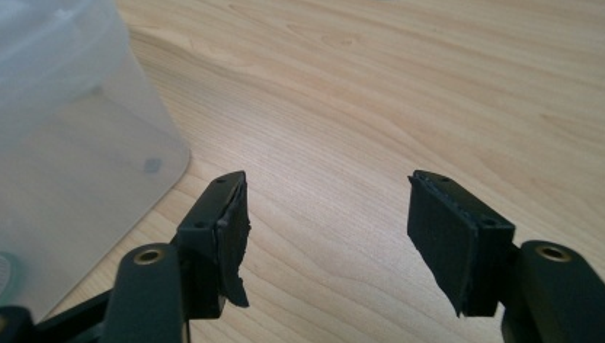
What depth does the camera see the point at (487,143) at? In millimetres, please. I'd estimate 206 millimetres.
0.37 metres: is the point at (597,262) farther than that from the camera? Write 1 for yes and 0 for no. 0
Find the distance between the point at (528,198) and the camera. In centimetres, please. Roughly 18.3 centimetres.
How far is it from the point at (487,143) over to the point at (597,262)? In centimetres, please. 8.4 centimetres or so.
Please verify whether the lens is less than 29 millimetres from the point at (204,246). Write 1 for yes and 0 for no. 0
